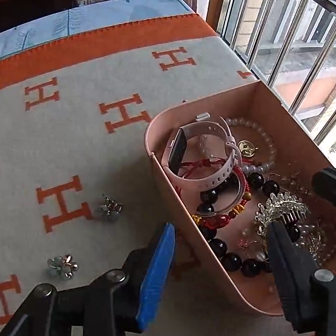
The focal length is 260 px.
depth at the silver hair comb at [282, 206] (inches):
7.4
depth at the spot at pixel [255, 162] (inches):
9.1
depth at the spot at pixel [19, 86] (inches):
11.2
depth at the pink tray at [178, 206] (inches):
6.7
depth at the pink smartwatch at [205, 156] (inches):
9.1
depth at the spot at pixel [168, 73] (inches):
11.7
